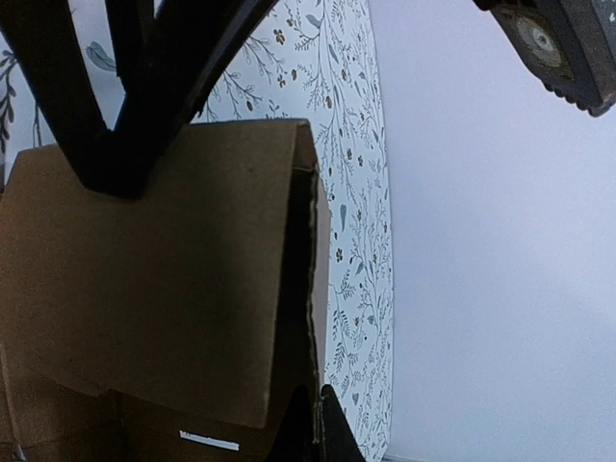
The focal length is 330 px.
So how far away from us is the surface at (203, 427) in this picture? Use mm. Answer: 144 millimetres, roughly.
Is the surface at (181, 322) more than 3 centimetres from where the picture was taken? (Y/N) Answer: Y
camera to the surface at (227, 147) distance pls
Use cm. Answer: The surface at (227, 147) sits about 6.8 centimetres away.
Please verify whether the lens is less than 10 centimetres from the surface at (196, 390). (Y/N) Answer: Y
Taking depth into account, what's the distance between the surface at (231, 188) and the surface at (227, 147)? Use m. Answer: They're about 0.009 metres apart.
